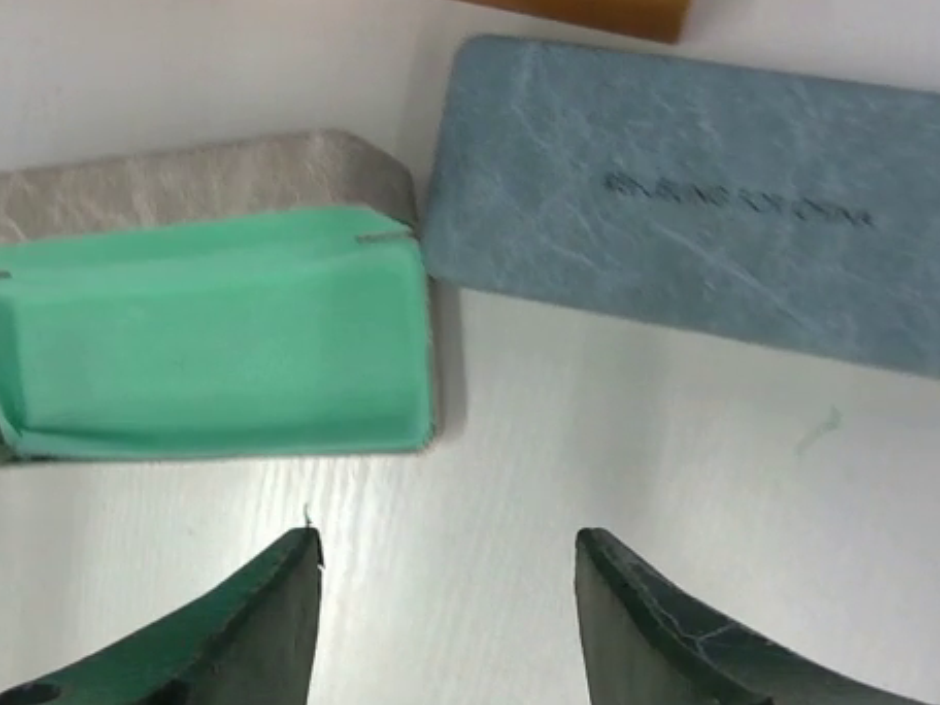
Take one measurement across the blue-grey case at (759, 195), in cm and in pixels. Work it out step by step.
Physical span ≈ 6.4 cm
Endpoints: (735, 337), (781, 75)
Apparent span = √((781 - 735)² + (337 - 75)²) = 266 px
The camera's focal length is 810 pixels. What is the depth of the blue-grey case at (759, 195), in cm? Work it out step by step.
Depth = focal length × physical span / apparent span = 810 × 6.4 / 266 = 19.5 cm
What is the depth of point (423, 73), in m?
0.244
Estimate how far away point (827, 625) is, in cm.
24.5
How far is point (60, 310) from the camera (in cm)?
27.5
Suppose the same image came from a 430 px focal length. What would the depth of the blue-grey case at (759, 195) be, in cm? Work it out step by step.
Depth = focal length × physical span / apparent span = 430 × 6.4 / 266 = 10.3 cm
